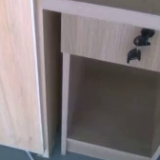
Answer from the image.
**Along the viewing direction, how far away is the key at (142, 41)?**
I'd estimate 0.546 meters.

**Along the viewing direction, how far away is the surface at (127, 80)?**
I'd estimate 1.209 meters.

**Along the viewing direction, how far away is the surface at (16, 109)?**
I'd estimate 0.843 meters.

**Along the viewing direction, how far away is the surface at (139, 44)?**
I'd estimate 0.553 meters.

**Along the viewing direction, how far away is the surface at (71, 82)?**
I'd estimate 0.810 meters.

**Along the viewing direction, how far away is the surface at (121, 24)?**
I'd estimate 0.530 meters.

